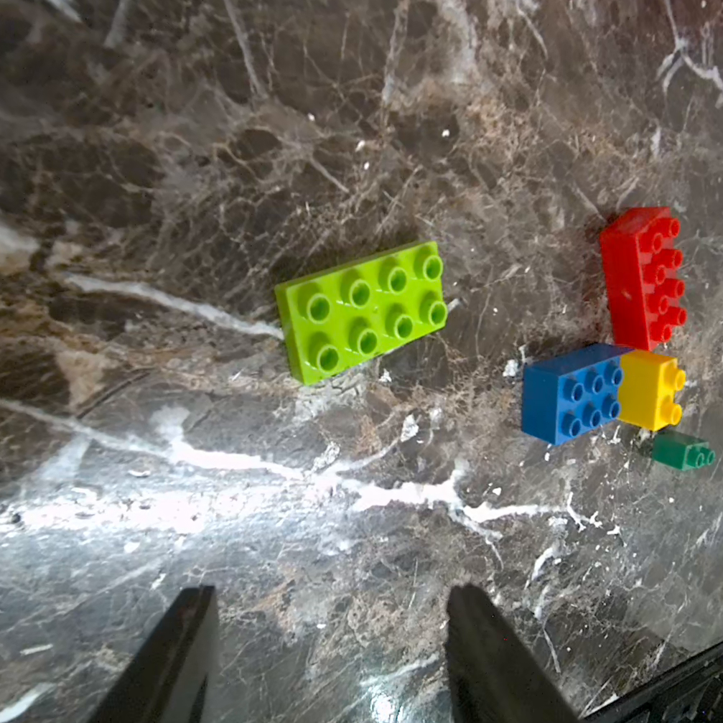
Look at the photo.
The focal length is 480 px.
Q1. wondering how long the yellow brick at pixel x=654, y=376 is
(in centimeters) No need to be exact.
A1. Approximately 3 centimeters.

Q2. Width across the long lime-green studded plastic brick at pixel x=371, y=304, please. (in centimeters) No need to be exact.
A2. Approximately 3 centimeters.

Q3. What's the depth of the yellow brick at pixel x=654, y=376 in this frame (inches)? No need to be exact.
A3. Approximately 9 inches.

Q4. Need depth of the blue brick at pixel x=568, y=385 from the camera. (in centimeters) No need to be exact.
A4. Approximately 22 centimeters.

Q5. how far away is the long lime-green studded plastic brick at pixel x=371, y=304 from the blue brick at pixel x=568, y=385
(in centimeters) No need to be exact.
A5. Approximately 11 centimeters.

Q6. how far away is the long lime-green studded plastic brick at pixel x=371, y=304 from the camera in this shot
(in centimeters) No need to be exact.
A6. Approximately 17 centimeters.

